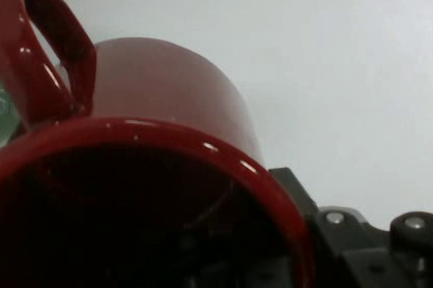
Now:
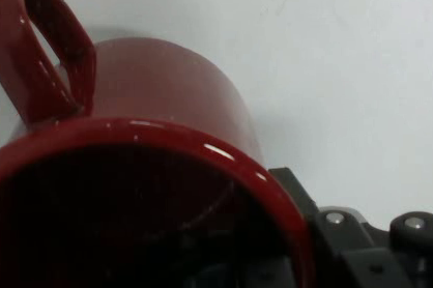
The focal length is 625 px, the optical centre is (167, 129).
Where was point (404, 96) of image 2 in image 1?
[360, 32]
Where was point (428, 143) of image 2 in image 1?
[380, 68]
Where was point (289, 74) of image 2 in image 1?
[271, 14]
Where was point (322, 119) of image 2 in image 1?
[297, 50]
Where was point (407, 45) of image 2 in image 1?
out of view
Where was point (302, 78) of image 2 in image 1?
[281, 18]
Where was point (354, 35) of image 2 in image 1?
out of view
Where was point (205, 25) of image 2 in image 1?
out of view
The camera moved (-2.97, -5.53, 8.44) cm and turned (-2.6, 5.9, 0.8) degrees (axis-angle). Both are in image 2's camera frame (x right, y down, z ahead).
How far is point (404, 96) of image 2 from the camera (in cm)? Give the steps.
Same point in image 1: (360, 32)
Lens distortion: small
Without the rotation = (360, 32) rotated by (2.6, -5.9, -0.8) degrees = (291, 3)
Parallax in x = 291 - 404 = -113 px
Pixels from centre = 291 - 167 = 124 px
Depth = (focal length * move right - pixels from centre * move ahead) / parallax = (625 * (-2.97) - 124 * 8.44) / (-113) = (-1856.25 - 1046.56) / (-113) = -2902.81 / (-113) = 25.7 cm
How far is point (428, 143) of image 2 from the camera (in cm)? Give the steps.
Same point in image 1: (380, 68)
Lens distortion: small
Without the rotation = (380, 68) rotated by (2.6, -5.9, -0.8) degrees = (310, 39)
Parallax in x = 310 - 428 = -118 px
Pixels from centre = 310 - 167 = 143 px
Depth = (focal length * move right - pixels from centre * move ahead) / parallax = (625 * (-2.97) - 143 * 8.44) / (-118) = (-1856.25 - 1206.92) / (-118) = -3063.17 / (-118) = 26.0 cm
